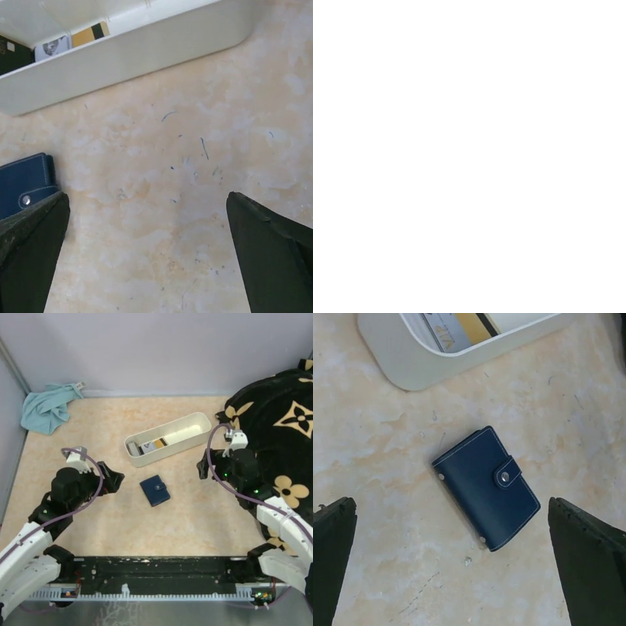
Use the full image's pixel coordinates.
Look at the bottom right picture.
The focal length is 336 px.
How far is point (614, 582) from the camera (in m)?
0.088
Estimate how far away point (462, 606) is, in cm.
30.7
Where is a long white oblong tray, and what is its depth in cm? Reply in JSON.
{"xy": [412, 355], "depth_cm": 26.7}
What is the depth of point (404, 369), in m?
0.289
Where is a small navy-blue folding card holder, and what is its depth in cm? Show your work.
Location: (486, 487)
Endpoints: (459, 443), (519, 530)
Apparent span = √((519 - 459)² + (530 - 443)²) = 106 px
Physical span ≈ 10.5 cm
Distance from the camera = focal length · physical span / apparent span = 336 · 10.5 / 106 = 33.3 cm
